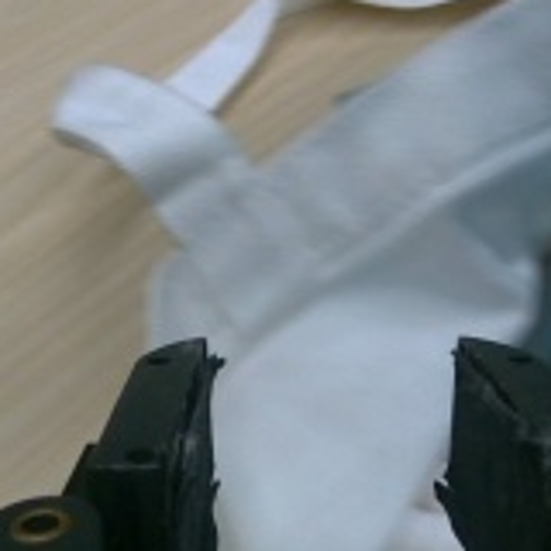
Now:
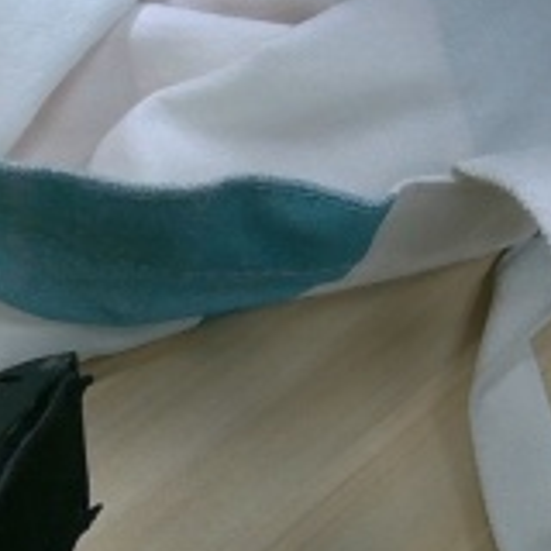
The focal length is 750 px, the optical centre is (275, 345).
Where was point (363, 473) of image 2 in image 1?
out of view
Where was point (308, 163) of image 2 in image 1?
out of view
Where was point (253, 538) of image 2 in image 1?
out of view
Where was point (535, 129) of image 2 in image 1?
out of view
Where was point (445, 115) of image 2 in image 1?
out of view
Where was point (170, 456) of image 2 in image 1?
out of view
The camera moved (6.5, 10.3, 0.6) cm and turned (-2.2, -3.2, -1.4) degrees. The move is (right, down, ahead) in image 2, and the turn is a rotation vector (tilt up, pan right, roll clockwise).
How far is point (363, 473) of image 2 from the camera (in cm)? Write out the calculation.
Match in image 1: out of view, so can't triangulate
Depth ≈ 17.7 cm
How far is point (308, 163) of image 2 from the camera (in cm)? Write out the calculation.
Match in image 1: out of view, so can't triangulate
Depth ≈ 17.9 cm
